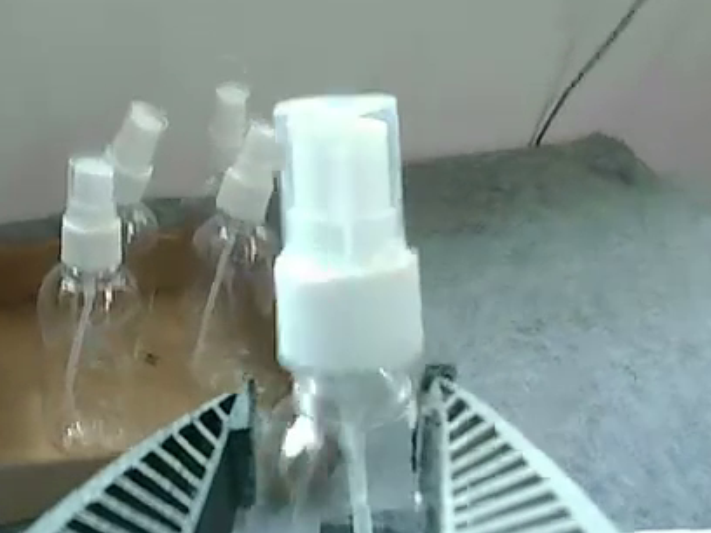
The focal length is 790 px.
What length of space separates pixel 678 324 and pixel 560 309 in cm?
7.7

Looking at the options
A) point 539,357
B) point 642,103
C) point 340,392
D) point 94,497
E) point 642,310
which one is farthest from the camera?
point 642,103

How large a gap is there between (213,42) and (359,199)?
0.464 m

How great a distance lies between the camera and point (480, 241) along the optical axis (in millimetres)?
555

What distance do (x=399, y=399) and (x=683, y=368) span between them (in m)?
0.414

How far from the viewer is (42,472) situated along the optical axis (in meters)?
0.329

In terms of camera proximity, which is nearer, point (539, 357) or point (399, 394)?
point (399, 394)

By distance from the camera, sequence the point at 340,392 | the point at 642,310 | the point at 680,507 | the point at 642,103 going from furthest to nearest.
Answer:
the point at 642,103
the point at 642,310
the point at 680,507
the point at 340,392

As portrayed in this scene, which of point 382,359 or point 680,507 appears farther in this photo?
point 680,507

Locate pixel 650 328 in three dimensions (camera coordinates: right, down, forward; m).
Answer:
(0.185, 0.039, 0.510)

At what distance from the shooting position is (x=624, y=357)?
0.483m

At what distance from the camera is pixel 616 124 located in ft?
2.503

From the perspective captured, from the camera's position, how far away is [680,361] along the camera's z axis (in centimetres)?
48.9

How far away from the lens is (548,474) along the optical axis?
9.8cm

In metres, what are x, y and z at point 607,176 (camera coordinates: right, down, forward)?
(0.203, -0.072, 0.658)

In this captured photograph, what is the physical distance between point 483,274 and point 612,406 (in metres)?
0.121

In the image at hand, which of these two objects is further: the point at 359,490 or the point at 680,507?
the point at 680,507

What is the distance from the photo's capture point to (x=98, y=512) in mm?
94

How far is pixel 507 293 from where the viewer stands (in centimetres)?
51.3

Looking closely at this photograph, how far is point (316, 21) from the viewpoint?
56.6 centimetres

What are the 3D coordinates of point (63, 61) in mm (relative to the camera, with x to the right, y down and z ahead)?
(-189, -133, 503)

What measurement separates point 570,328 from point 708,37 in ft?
1.305

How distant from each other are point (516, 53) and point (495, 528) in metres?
0.617
